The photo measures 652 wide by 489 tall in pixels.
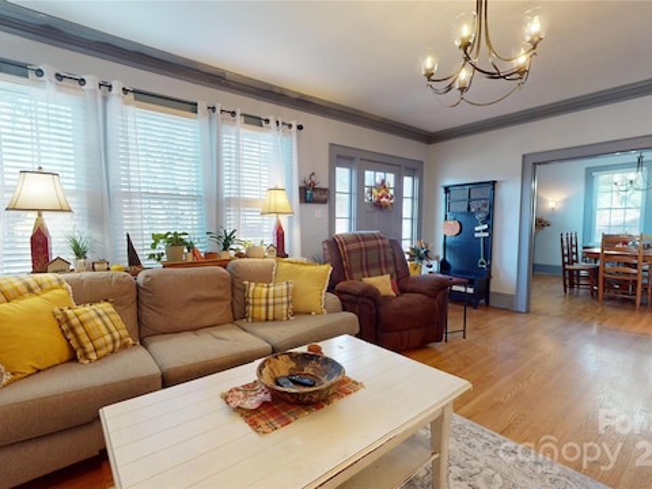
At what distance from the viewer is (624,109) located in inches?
143

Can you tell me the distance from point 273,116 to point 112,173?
1670mm

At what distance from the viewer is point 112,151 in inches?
92.1

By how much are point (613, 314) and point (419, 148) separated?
134 inches

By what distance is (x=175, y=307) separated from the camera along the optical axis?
2091 mm

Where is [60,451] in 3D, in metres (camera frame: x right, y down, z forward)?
(-1.19, 0.93, 1.31)

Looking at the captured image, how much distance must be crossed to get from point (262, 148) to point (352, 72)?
1.14 m

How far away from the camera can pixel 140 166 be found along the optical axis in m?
2.51

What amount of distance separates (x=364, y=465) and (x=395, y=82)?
130 inches

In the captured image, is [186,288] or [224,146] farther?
[224,146]

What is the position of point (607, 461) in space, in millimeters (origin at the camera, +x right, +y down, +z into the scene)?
(1419, 1101, 1695)

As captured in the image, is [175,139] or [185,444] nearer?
[185,444]

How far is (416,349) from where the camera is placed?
3.02m

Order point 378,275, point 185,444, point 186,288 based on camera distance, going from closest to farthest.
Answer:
point 185,444
point 186,288
point 378,275

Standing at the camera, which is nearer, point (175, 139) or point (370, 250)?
point (175, 139)

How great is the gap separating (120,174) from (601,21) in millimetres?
3726

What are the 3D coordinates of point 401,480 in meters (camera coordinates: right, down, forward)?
(0.29, 0.93, 1.26)

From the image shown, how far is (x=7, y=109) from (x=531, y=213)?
5.41m

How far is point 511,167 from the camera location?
4451mm

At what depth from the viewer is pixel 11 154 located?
6.54ft

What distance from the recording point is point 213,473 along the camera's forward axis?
0.89 m

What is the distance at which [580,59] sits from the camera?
9.52 feet

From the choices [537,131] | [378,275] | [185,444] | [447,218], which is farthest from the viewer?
[447,218]
